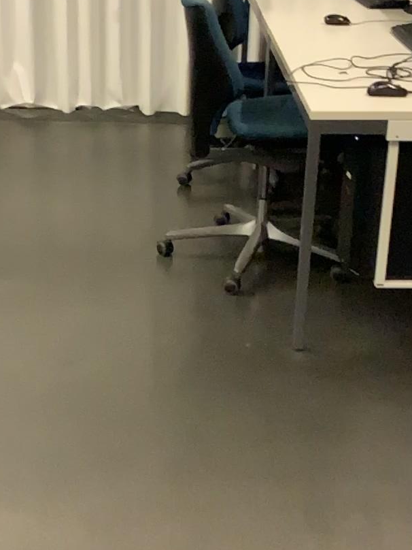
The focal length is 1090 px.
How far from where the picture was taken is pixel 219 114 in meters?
3.62

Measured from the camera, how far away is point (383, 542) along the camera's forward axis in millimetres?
2415

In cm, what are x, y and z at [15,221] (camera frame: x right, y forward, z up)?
(-73, 412, 20)

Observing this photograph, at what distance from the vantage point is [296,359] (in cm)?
318

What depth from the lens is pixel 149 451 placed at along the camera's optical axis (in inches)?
107

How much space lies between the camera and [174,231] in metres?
4.08

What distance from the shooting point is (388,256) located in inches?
126

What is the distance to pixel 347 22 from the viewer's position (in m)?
4.09

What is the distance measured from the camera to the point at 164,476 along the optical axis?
2626 mm

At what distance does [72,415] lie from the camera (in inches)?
113
